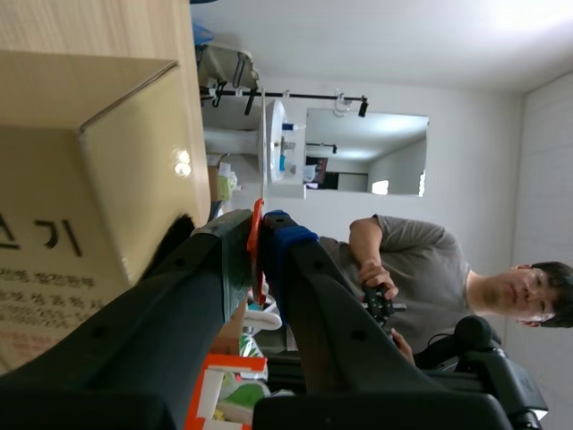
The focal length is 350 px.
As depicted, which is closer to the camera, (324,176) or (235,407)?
(235,407)

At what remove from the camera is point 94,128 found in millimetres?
123

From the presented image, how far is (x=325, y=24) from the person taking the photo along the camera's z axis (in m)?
1.778

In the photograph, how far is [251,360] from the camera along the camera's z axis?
555 millimetres

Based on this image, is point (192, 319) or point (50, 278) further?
point (50, 278)

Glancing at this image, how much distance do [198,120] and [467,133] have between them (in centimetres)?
240.0

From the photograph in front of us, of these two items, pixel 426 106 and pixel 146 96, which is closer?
pixel 146 96

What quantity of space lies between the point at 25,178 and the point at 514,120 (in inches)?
115.39

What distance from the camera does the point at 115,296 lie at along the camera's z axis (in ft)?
0.537

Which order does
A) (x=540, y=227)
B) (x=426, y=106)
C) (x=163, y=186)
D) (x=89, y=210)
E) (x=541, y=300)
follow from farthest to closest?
(x=426, y=106), (x=540, y=227), (x=541, y=300), (x=163, y=186), (x=89, y=210)

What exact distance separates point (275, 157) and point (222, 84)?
23.71 inches

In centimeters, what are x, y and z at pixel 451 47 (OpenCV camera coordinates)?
(87.9, -90.6, 189.9)

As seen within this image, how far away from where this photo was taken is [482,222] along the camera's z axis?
8.176 feet

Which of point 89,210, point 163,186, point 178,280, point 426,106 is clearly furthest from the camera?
point 426,106

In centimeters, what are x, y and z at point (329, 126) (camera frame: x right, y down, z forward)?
(28.4, -65.3, 265.2)

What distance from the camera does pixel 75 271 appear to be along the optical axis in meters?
0.157

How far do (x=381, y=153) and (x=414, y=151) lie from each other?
0.235 metres

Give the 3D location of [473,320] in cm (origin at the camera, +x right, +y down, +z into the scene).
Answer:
(47.3, 27.9, 90.3)

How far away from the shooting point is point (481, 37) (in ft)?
5.817

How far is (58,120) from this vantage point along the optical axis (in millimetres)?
120

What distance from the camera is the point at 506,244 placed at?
248.2 centimetres

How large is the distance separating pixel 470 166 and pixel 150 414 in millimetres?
2786

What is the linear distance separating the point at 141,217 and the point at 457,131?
8.839ft
